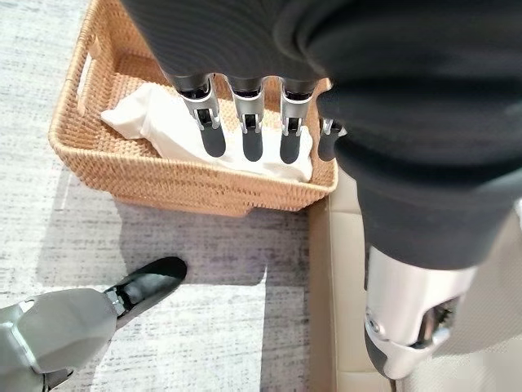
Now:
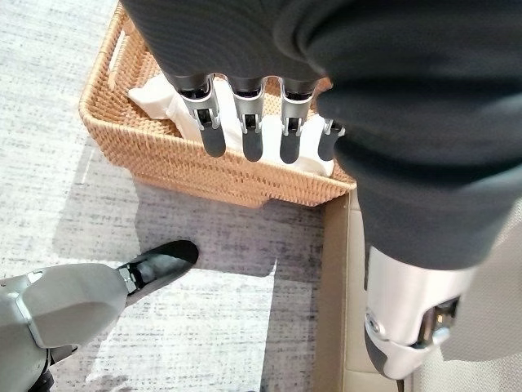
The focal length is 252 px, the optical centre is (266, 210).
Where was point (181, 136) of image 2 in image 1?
[157, 154]
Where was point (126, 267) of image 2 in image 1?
[113, 290]
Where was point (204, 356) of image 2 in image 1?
[200, 372]
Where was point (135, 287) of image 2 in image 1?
[124, 309]
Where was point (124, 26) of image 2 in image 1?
[89, 51]
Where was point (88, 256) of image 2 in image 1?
[73, 283]
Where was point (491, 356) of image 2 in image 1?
[475, 345]
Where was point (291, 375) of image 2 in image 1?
[289, 381]
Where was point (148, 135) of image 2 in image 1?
[121, 157]
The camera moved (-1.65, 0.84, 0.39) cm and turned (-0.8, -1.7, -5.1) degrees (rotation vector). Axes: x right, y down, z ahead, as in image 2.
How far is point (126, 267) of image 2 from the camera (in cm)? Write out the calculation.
Same point in image 1: (113, 290)
Lens distortion: small
With the camera's turn undone = (113, 290) rotated by (0.8, 1.7, 5.1) degrees = (117, 272)
Shift in x = 117 - 126 = -9 px, too small to triangulate
Estimated depth: about 41.1 cm
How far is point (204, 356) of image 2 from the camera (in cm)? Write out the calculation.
Same point in image 1: (200, 372)
Lens distortion: small
With the camera's turn undone = (200, 372) rotated by (0.8, 1.7, 5.1) degrees = (195, 360)
Shift in x = 195 - 204 = -9 px, too small to triangulate
Estimated depth: about 45.7 cm
